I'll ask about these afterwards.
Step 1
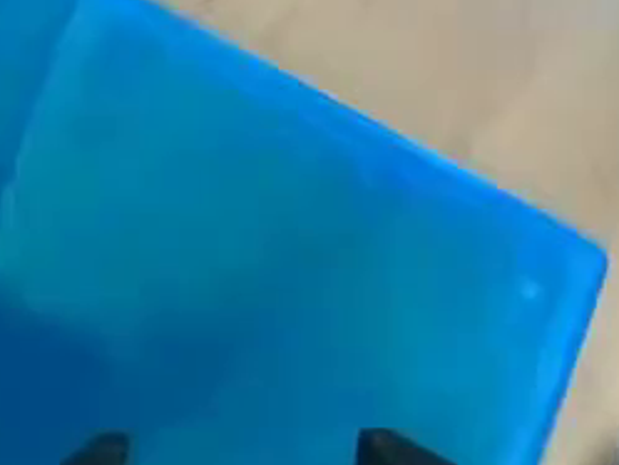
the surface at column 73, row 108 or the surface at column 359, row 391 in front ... The surface at column 73, row 108
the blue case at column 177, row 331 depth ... 18 centimeters
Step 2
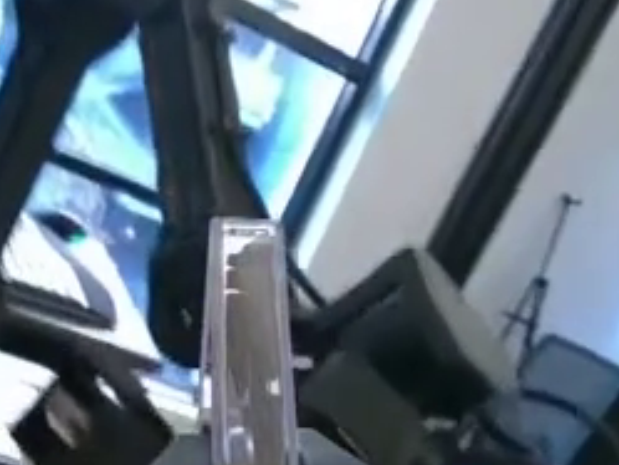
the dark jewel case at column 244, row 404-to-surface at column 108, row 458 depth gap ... 21 centimeters
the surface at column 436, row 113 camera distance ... 286 centimeters
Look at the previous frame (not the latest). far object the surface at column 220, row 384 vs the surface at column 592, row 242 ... The surface at column 592, row 242
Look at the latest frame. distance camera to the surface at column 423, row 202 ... 288 centimeters
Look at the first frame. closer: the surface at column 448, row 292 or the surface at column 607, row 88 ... The surface at column 448, row 292
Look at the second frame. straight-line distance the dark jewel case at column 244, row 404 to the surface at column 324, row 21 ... 308 centimeters
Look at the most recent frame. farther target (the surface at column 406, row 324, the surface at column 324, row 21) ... The surface at column 324, row 21
